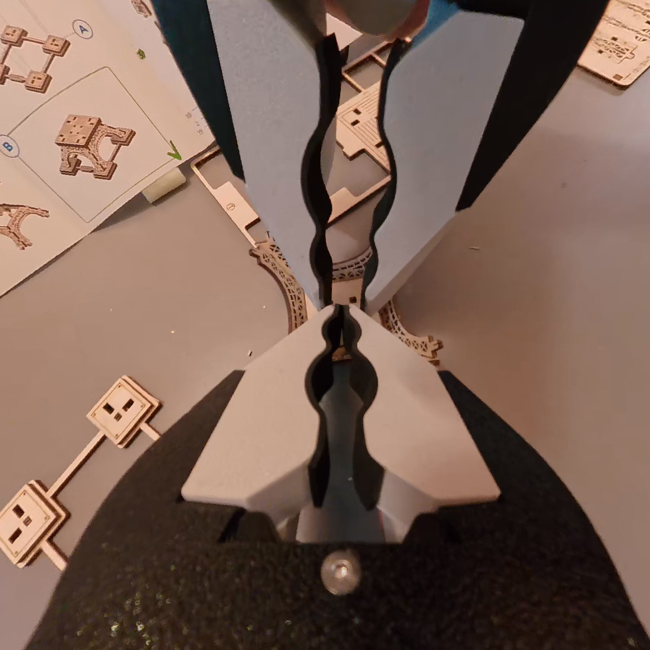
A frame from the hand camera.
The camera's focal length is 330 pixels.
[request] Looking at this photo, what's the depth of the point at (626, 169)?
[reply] 17.2 cm
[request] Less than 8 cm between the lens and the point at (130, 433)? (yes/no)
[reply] No
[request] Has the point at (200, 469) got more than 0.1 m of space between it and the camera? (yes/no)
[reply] No
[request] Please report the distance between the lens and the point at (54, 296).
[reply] 19.2 cm
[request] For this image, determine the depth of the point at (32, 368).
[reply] 17.7 cm
